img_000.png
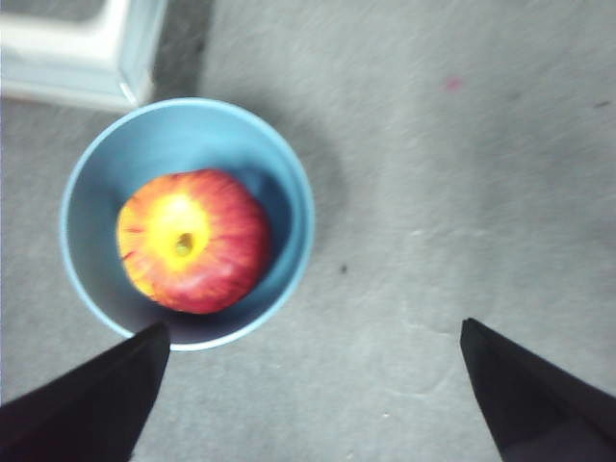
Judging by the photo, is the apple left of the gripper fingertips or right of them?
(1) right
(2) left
(2)
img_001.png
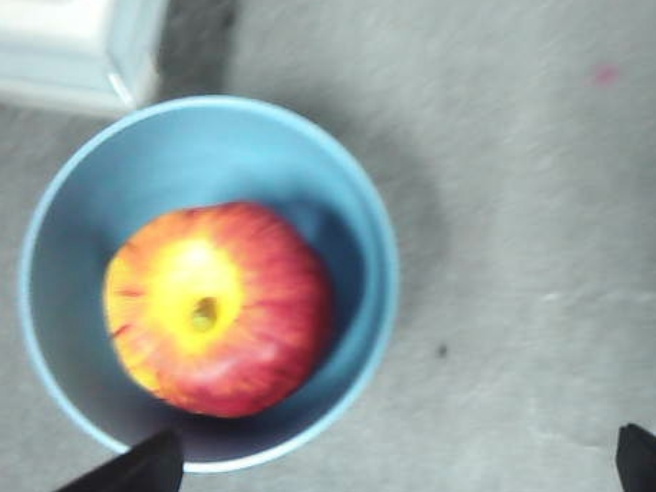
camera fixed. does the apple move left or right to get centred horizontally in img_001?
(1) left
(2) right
(2)
